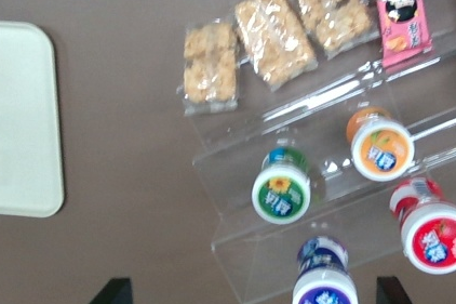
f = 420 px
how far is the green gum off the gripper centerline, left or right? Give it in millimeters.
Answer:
It comes to 4mm right.
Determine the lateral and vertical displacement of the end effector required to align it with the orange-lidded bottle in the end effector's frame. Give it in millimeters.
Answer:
Just 94mm right and 19mm up.
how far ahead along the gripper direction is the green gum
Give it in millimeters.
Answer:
That'd be 232mm.
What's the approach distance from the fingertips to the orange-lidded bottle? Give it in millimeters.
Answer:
I'd say 223mm.
